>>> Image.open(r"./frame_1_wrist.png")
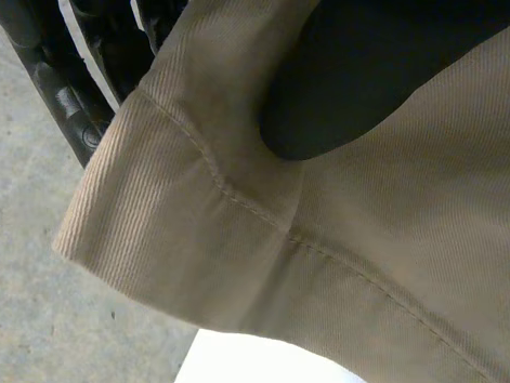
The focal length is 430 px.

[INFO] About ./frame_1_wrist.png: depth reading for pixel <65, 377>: 45.4 cm.
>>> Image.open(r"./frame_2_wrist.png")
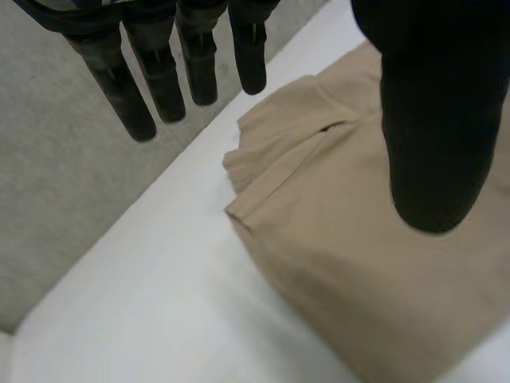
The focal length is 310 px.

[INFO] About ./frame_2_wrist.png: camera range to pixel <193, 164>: 71.1 cm.
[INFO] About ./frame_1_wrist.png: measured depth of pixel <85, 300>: 47.0 cm.
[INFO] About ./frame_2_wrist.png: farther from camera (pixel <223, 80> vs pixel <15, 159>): Pixel <223, 80>.
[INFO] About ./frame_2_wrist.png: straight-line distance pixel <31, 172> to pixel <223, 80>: 49.3 cm.
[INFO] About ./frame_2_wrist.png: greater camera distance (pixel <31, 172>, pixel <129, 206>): Pixel <129, 206>.
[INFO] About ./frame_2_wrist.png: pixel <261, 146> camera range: 55.5 cm.
